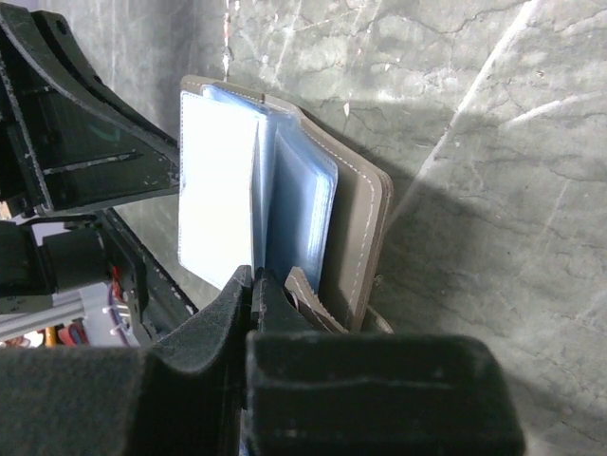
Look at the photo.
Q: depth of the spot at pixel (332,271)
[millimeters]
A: 148 millimeters
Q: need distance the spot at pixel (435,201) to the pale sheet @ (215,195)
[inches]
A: 4.4 inches
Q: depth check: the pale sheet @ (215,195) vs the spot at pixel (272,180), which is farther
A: the pale sheet @ (215,195)
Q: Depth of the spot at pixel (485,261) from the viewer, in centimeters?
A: 11.8 centimeters
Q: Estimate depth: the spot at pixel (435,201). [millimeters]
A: 126 millimeters
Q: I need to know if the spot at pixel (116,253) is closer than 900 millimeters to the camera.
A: yes
